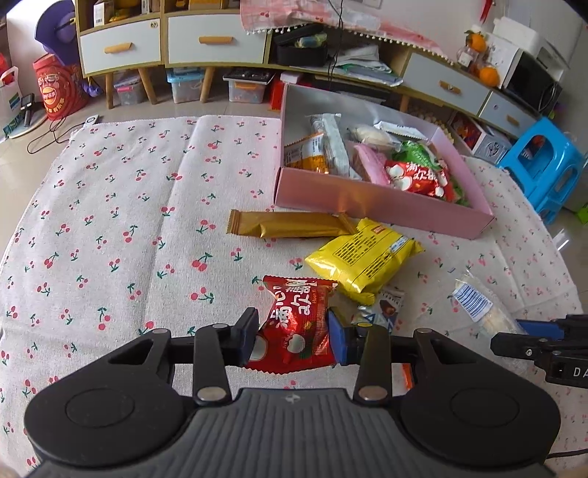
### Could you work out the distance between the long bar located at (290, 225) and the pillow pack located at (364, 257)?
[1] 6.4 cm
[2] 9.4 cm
[1] 6.4 cm

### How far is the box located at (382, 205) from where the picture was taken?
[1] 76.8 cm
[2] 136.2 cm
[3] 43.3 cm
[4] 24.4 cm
[4] 24.4 cm

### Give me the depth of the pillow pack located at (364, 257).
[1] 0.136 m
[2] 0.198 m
[2] 0.198 m

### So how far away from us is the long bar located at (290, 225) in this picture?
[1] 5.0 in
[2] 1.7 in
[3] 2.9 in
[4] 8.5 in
[4] 8.5 in

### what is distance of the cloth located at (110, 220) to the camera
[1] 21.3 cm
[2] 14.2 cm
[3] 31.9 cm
[1] 21.3 cm

